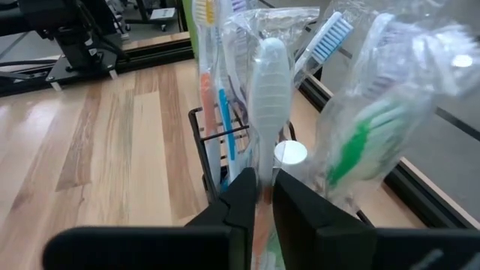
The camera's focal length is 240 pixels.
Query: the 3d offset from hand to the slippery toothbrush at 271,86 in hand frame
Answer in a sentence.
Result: To touch the slippery toothbrush at 271,86, the robot must shift its gripper 0.0 inches to the right, 1.6 inches up and 0.2 inches back.
